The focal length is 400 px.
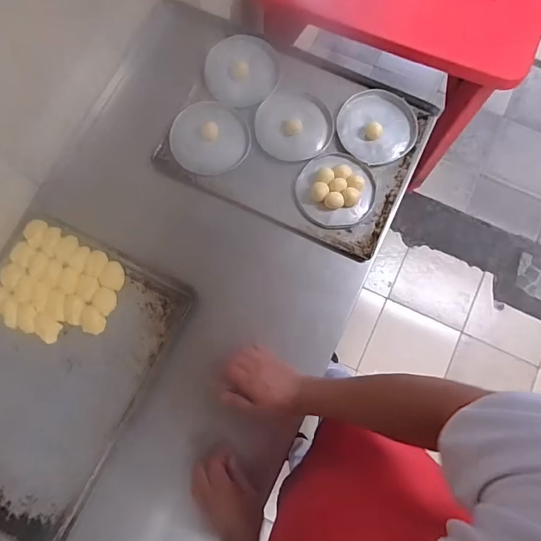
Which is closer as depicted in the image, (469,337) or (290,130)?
(290,130)

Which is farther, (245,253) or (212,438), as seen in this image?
(245,253)

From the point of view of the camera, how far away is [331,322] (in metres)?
0.731

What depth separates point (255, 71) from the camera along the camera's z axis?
0.781 meters

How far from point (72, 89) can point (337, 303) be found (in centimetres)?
60.7

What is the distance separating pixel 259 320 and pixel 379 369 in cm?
92.8

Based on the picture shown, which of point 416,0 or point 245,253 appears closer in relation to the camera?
point 245,253

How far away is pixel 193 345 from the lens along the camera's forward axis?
0.784 m

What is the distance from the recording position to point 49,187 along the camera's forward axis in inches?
28.11

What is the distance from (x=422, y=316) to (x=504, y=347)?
319 mm

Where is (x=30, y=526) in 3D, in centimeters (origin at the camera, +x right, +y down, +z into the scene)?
(-38.6, 41.0, 63.3)

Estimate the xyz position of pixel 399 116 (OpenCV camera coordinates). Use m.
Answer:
(0.246, -0.298, 0.792)

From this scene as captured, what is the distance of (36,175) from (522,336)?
164.9 centimetres

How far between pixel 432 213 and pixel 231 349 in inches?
47.09

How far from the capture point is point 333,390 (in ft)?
2.049

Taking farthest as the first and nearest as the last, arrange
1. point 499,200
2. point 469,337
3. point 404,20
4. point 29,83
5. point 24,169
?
point 499,200 > point 469,337 > point 404,20 > point 24,169 > point 29,83

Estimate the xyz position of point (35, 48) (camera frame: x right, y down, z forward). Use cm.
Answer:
(-36.8, -34.6, 60.6)

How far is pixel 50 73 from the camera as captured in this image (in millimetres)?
647

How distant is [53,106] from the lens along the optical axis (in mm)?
679

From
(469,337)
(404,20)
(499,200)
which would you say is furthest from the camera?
(499,200)

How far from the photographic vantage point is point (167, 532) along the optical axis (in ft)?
2.224

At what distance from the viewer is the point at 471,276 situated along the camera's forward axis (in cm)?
158.0

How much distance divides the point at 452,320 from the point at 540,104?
39.03 inches
